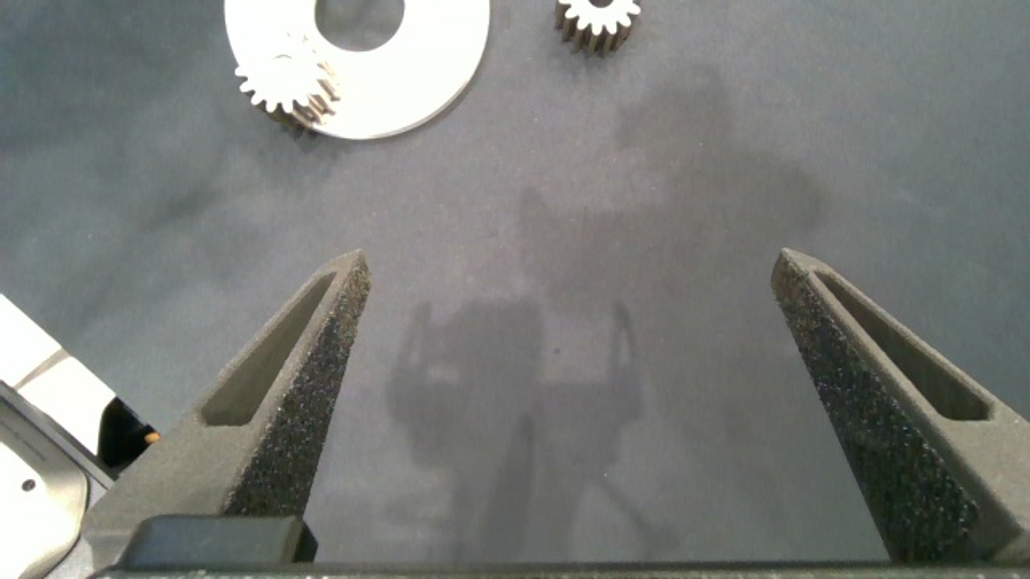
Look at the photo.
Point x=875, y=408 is 0.19 m above the table.
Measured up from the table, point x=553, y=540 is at 0.00 m.
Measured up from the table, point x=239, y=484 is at 0.21 m.
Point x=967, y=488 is 0.21 m above the table.
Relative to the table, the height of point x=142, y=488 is 0.21 m.
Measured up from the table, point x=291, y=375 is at 0.19 m.
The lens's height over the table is 0.28 m.
